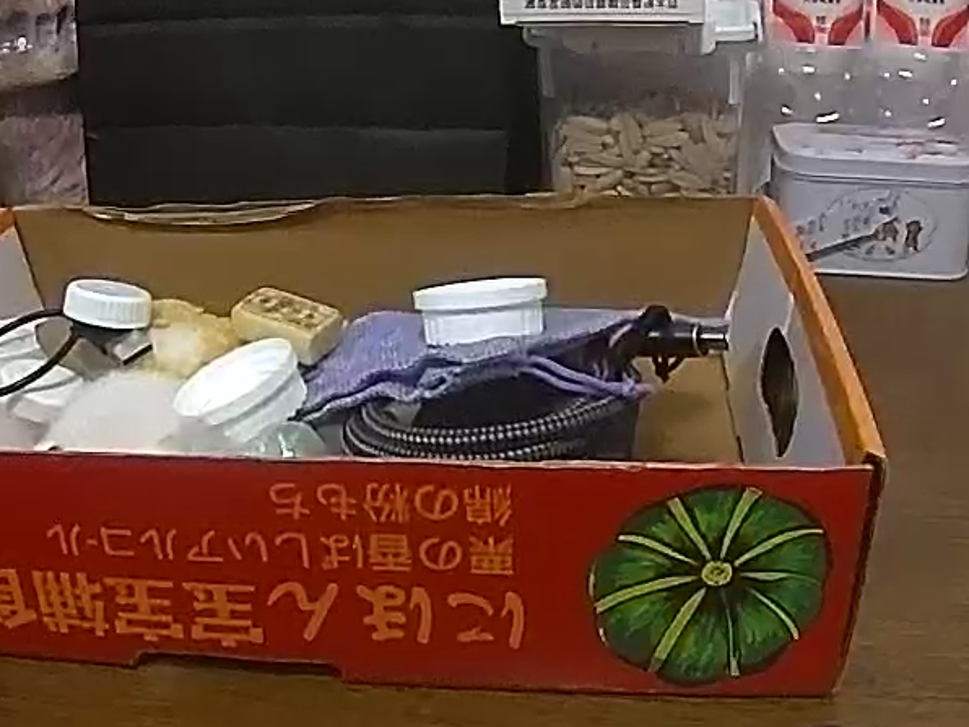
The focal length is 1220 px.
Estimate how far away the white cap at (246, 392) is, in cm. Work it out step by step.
Actual size ≈ 3.8 cm
Opposite edges: (185, 424), (298, 367)
Size in the image = sqrt((298 - 185)^2 + (424 - 367)^2) = 127 px
Depth = focal length * actual size / size in the image = 1220 * 3.8 / 127 = 36.5 cm
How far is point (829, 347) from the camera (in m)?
0.329
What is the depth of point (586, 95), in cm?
56.9
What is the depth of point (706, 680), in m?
0.303
